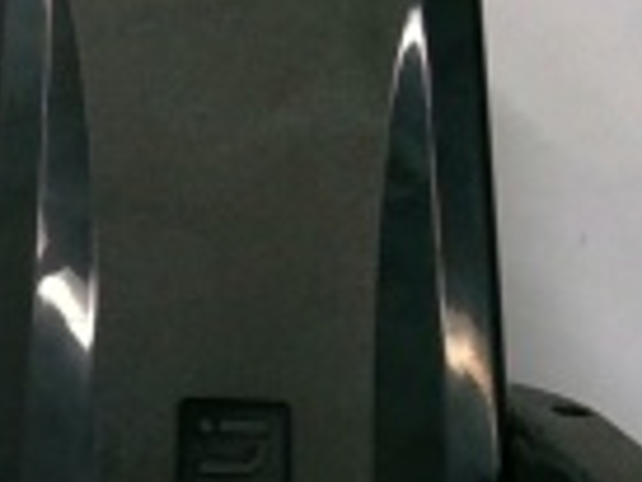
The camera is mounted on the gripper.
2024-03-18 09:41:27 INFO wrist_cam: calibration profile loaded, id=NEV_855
<question>In this photo, does pixel (419, 25) lie less than 70 millimeters from the point the shot was taken from? (Y/N)</question>
<answer>N</answer>
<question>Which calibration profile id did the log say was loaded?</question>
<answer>NEV_855</answer>
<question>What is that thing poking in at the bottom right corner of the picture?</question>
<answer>It's a dark, rounded part with a small hole in it, probably a piece of the gripper.</answer>
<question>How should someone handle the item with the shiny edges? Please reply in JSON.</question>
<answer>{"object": "dark panel with glossy edges", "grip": "hold gently by the sides", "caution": "avoid scratching or smudging the shiny strips"}</answer>
<question>Would the point at pixel (236, 372) be more than 200 millimeters from the camera in this shot? (Y/N)</question>
<answer>N</answer>
<question>what's the real distance the point at pixel (236, 372) to pixel (325, 381)
Answer in mm. Number only.</question>
<answer>7</answer>
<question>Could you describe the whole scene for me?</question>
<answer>A dark object with a matte middle and glossy, reflective strips on both sides fills most of the view. A small dark square with raised markings sits near its bottom edge. To the right is a plain pale surface, with a dark rounded part showing in the lower corner.</answer>
